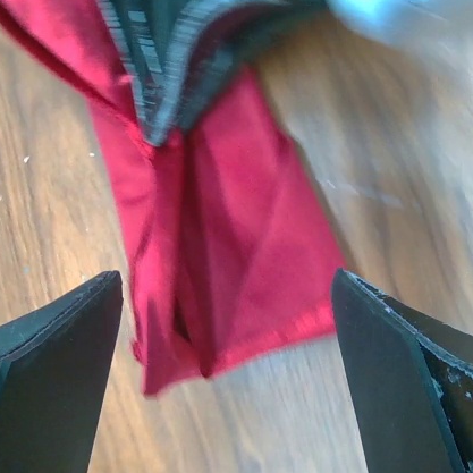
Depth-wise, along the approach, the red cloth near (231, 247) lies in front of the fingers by 4.8 centimeters.
